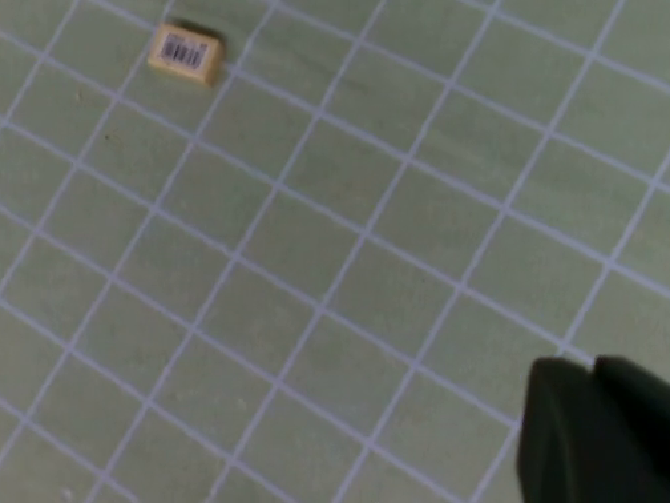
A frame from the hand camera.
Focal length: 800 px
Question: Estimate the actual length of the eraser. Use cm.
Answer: It's about 4cm long.

